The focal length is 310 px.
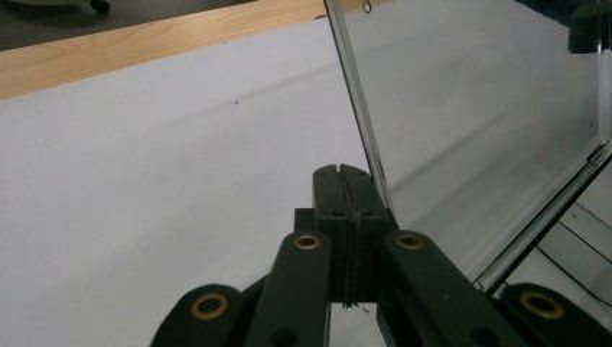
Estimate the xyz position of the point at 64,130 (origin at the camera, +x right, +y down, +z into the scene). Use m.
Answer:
(-0.155, -0.027, 0.199)

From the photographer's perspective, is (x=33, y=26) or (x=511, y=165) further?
(x=33, y=26)

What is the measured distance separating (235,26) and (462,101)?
0.786 ft

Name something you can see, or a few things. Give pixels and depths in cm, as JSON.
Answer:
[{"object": "lid", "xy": [468, 109], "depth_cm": 26.5}]

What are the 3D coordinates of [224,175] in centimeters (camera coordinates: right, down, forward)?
(-5.0, 0.2, 19.3)

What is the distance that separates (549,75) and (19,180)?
446mm

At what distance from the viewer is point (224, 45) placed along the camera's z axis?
0.277m

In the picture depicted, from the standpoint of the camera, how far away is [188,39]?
12.17 inches

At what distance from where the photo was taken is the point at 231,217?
177 millimetres

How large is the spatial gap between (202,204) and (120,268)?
0.166 feet

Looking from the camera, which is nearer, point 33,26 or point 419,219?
point 419,219

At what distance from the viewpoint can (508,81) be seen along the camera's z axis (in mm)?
300

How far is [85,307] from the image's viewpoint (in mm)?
141

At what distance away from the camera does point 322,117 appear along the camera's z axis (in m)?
0.236

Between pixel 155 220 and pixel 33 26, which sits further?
pixel 33 26

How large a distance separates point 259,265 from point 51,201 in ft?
0.391

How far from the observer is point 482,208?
0.203m

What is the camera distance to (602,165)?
175 mm
